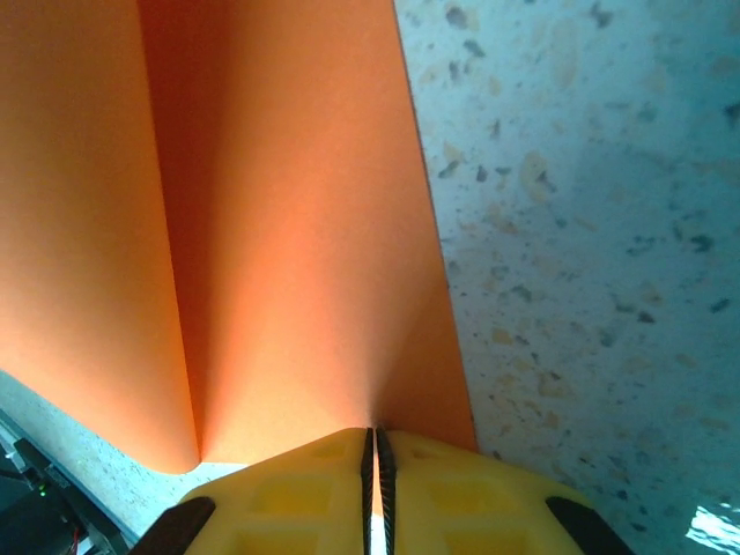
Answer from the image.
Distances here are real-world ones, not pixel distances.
I want to know how far the point at <13, 420> is from the point at <397, 406>. No need to be exact. Say it as you would aloud.
Fifty-seven centimetres.
closer to camera: the point at <384, 335> or the point at <13, 420>?
The point at <384, 335>.
Does the point at <397, 406> or the point at <475, 143> sit farther from the camera?
The point at <397, 406>.
Estimate the distance between the camera and the point at <448, 243>. No need to be exact. Say it as you would aloud.
Six centimetres.
From this vantage point, how far off is the point at <444, 265>? No need to be exact. Say it as you would aloud.
Six centimetres.
